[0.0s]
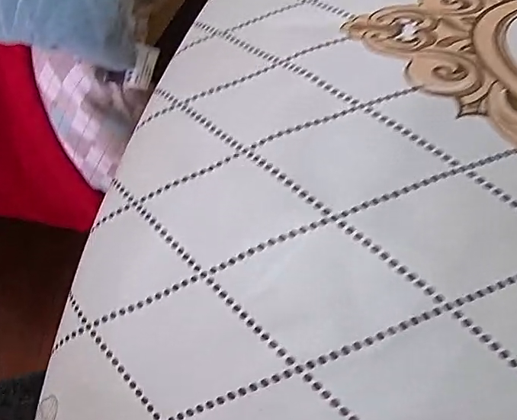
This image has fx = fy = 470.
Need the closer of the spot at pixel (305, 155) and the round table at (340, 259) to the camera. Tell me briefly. The round table at (340, 259) is closer to the camera.
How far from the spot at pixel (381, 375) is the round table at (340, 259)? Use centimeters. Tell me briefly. Approximately 5.2 cm.
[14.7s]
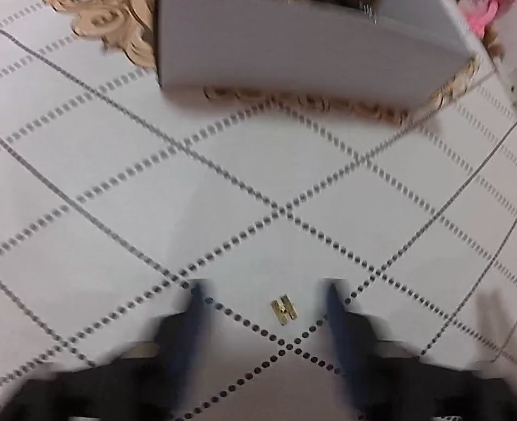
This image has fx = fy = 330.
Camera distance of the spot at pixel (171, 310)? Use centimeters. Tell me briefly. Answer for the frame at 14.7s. The camera is 14.3 cm from the spot at pixel (171, 310).
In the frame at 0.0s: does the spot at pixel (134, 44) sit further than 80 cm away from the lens nope
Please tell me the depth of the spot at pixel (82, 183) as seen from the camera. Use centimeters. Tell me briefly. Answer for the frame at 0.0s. It's roughly 51.0 cm from the lens.
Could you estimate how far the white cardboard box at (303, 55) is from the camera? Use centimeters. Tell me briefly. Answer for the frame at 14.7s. It's about 15.9 cm away.
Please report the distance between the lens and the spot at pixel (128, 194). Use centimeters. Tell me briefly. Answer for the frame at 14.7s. 15.4 cm.
